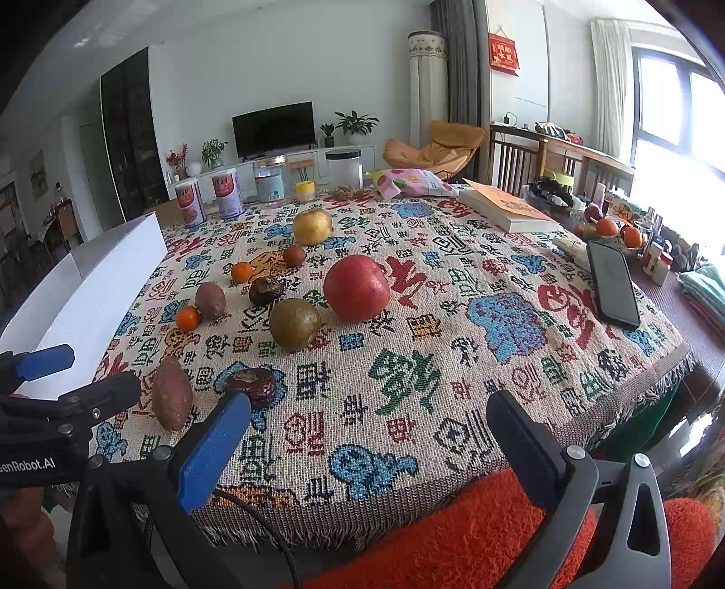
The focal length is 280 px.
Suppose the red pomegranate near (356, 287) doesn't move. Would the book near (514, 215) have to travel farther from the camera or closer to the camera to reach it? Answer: Closer.
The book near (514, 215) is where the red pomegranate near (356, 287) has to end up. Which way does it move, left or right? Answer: Right.
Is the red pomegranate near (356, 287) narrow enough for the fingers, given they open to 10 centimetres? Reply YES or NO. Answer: YES.
